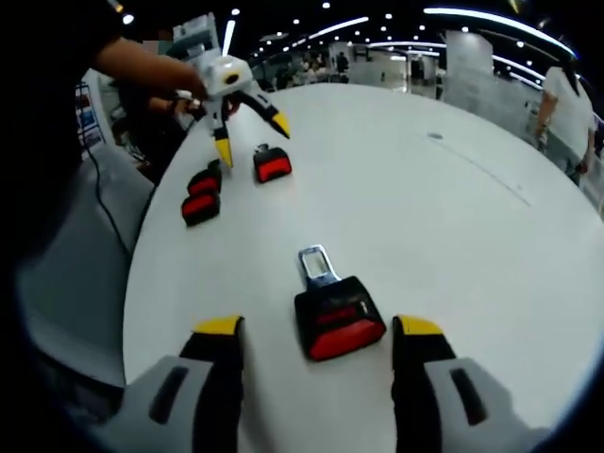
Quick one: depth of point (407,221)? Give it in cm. 19 cm
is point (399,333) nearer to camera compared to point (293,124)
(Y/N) Y
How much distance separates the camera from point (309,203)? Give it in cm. 23 cm
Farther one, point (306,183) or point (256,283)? point (306,183)
